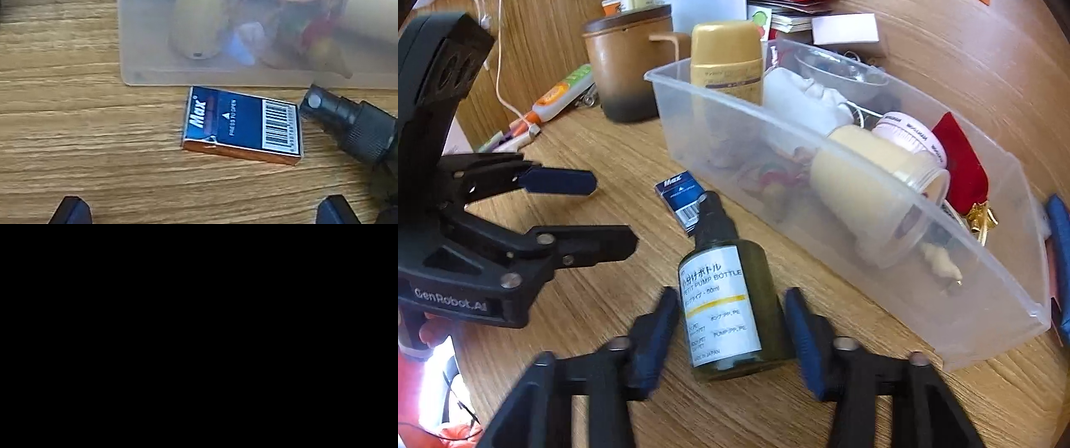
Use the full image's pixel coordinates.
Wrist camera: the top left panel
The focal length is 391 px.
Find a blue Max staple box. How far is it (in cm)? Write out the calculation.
Position in the image: (243, 123)
Opposite edges: (184, 117), (300, 135)
Span in pixels = sqrt((300 - 184)^2 + (135 - 117)^2) = 117 px
Physical span ≈ 4.8 cm
Depth = focal length * physical span / span in pixels = 391 * 4.8 / 117 = 16.0 cm
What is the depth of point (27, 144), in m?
0.140
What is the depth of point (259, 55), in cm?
15.8
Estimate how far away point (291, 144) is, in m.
0.153
